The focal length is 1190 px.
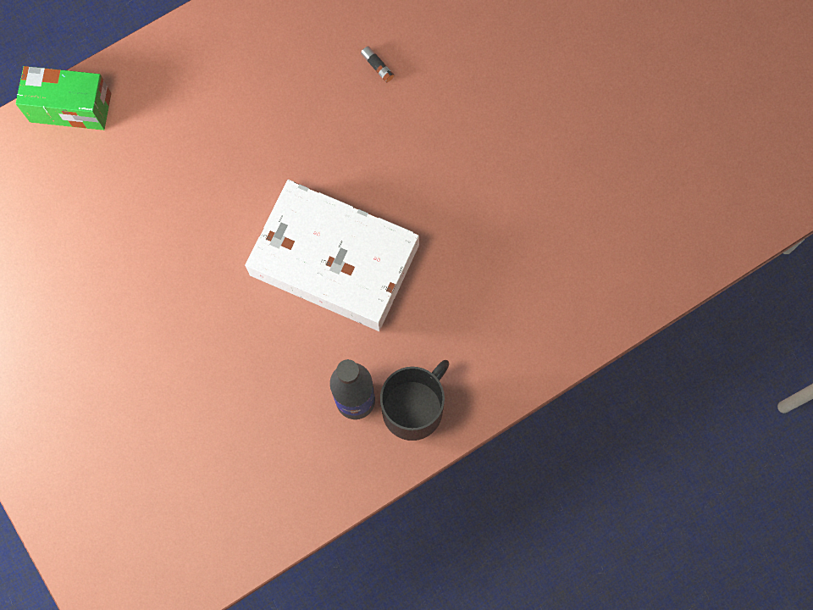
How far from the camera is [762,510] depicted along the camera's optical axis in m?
2.657

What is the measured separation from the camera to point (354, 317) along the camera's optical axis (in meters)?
1.806

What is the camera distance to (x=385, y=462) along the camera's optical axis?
5.831ft

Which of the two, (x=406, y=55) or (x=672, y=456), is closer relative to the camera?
(x=406, y=55)

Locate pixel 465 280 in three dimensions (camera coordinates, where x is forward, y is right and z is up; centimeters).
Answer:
(184.7, 9.2, 3.8)

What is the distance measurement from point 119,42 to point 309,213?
45.5cm

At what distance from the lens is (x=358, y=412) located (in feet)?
5.676

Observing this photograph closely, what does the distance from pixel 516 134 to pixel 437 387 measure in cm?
45.0

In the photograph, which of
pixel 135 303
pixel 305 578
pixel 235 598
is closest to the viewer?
pixel 235 598

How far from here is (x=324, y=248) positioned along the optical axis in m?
1.800

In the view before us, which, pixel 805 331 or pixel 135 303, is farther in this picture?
pixel 805 331

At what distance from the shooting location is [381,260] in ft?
5.888

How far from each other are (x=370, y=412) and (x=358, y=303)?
165 millimetres

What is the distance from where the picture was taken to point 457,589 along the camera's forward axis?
2.617 meters

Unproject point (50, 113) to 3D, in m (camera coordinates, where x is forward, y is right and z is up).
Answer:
(1.865, -0.560, 0.301)

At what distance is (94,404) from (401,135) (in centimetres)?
63.8

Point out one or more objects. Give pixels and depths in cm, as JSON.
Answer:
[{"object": "battery", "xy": [377, 63], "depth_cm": 191.9}, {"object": "bottle", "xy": [352, 390], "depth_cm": 162.7}]

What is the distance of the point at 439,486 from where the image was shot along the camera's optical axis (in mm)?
2673
